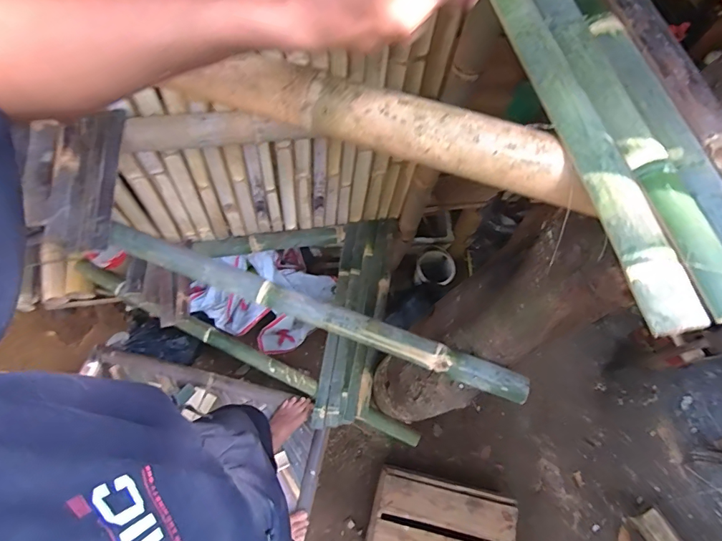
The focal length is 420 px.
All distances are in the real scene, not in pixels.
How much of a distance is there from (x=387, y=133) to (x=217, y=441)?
0.474 metres

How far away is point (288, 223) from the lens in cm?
155.0

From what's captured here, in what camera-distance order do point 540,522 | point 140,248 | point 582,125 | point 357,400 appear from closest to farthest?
point 582,125, point 140,248, point 357,400, point 540,522

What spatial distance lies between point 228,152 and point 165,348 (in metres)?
1.223

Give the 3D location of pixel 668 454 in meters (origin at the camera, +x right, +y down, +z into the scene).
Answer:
(1.480, 0.884, 2.001)

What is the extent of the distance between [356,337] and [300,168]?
0.659 meters

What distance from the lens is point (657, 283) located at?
30.7 centimetres

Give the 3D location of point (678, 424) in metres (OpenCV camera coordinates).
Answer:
(1.545, 0.751, 2.023)

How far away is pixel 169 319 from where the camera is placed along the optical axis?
54.29 inches

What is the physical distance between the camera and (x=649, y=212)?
1.073 ft

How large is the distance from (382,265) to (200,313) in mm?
947

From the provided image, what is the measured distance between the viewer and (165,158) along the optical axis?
1.121 metres

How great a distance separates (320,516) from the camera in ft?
5.990

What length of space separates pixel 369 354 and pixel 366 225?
0.502 m

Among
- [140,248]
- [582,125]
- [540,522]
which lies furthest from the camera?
[540,522]

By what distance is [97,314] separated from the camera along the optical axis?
2161 mm

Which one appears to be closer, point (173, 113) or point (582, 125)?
point (582, 125)

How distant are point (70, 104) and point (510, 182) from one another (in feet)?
1.150

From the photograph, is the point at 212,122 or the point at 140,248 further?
the point at 212,122

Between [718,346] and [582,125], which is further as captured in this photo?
[718,346]

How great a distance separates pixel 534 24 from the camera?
405mm

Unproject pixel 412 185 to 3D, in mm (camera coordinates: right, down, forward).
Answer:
(169, -280, 1370)

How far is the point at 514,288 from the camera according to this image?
0.711 m
